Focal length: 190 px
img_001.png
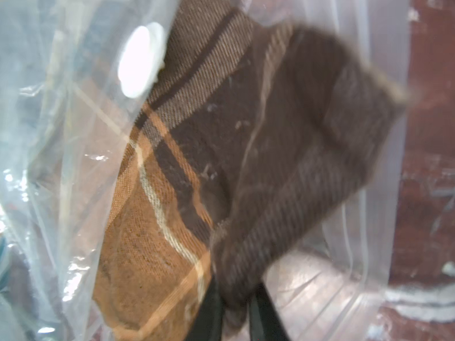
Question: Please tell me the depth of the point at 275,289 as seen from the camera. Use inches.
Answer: 6.0in

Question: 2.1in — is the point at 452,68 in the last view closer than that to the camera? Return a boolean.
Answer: False

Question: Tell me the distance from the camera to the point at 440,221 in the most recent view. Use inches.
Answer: 4.1in

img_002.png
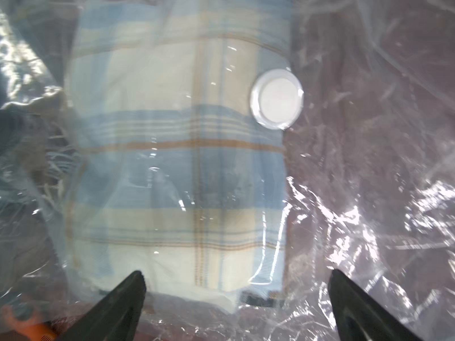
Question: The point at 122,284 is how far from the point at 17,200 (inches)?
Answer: 14.8in

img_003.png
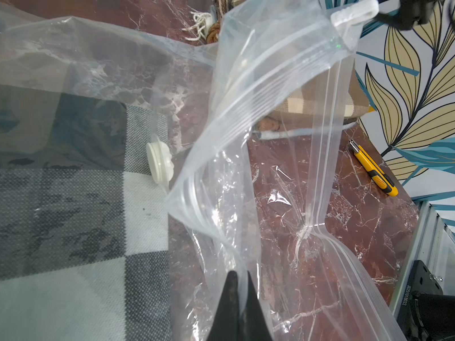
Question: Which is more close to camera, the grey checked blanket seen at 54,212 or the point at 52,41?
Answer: The grey checked blanket seen at 54,212

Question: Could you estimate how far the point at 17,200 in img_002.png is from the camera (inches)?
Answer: 12.7in

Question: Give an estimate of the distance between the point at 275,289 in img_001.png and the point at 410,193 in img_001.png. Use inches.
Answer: 4.3in

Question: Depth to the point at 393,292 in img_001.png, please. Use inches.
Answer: 4.5in

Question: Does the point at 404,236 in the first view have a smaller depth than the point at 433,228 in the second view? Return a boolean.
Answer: True

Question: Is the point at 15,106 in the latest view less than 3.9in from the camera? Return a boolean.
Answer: False

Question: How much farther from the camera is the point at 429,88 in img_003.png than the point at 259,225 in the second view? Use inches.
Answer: 9.4in

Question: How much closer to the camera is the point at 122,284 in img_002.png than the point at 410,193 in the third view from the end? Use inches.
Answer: 1.1in

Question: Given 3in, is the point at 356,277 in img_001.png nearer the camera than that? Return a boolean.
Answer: False

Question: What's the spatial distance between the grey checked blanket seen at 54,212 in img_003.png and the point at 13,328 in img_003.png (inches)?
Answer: 3.0in

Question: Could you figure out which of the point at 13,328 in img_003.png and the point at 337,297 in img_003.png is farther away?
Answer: The point at 337,297 in img_003.png

